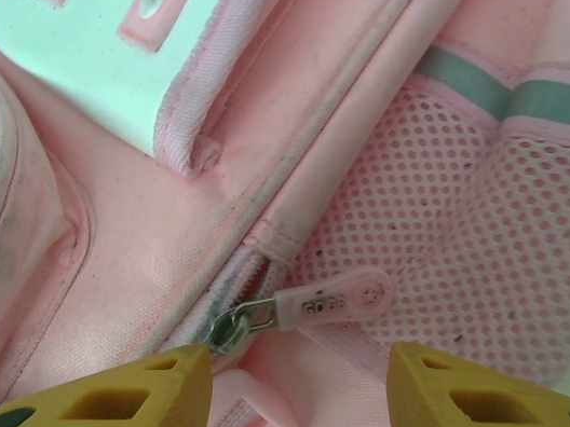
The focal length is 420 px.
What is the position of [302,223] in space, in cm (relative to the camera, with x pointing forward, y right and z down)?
(10.4, 0.4, 0.2)

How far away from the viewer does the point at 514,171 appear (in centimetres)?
9.9

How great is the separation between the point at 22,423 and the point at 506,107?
11.9 cm

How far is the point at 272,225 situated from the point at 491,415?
58mm

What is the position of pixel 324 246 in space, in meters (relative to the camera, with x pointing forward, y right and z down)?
(0.112, 0.011, 0.009)

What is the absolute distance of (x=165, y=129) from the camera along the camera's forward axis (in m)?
0.104

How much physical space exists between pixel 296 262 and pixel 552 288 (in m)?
0.062

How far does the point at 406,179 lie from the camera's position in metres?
0.109

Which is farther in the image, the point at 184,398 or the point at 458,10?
the point at 458,10

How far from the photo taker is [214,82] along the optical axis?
98 millimetres

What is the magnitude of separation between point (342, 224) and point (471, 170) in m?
0.036

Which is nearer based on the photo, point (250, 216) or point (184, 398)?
point (184, 398)

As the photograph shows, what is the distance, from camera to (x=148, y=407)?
0.219ft

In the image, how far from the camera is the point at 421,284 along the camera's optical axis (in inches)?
4.21

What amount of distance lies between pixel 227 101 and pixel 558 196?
0.269 feet

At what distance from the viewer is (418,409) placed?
0.071 metres

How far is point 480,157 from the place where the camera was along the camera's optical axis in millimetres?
106

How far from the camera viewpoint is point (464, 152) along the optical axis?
10.6 centimetres

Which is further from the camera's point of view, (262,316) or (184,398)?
(262,316)

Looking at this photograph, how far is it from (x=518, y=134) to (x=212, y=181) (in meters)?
0.076

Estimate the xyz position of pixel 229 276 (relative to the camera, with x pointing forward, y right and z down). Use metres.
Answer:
(0.101, -0.013, 0.015)
